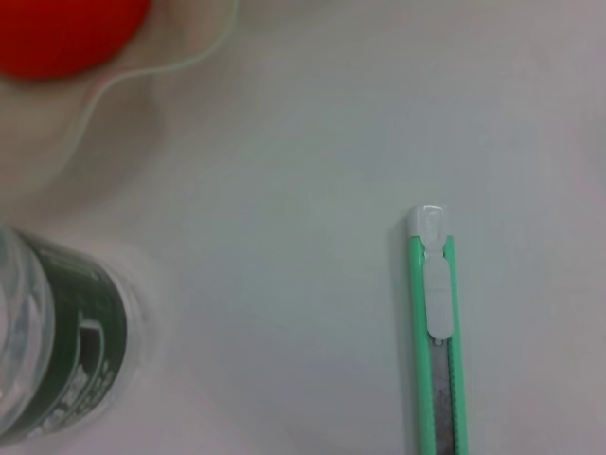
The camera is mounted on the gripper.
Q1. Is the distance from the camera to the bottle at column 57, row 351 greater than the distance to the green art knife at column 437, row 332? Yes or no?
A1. no

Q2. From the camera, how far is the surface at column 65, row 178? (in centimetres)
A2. 22.5 cm

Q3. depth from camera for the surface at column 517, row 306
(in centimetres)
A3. 20.9 cm

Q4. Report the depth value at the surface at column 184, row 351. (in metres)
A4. 0.210 m

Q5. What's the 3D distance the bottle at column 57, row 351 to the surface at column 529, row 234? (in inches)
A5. 6.5 in

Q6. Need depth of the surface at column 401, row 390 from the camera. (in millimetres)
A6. 204 mm

